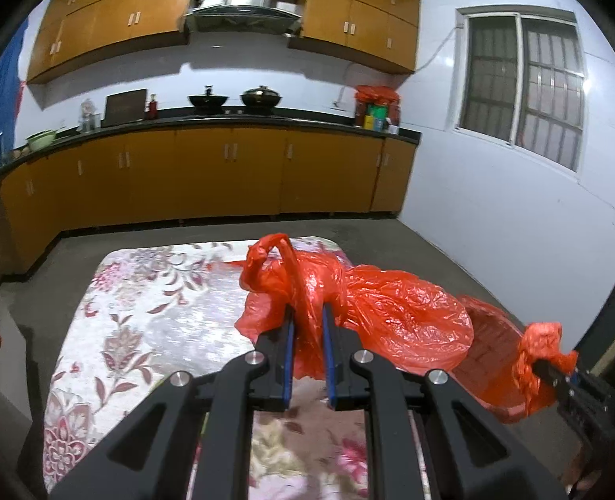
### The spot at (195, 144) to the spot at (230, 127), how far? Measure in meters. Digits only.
0.25

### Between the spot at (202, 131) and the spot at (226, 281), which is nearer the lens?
spot at (226, 281)

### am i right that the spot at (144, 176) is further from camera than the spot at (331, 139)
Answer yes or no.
no

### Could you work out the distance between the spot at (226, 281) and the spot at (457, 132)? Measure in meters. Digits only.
1.95

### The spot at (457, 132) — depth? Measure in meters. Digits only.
1.48

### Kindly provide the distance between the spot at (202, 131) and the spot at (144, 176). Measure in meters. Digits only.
0.50

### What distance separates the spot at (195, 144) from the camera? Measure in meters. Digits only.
1.37

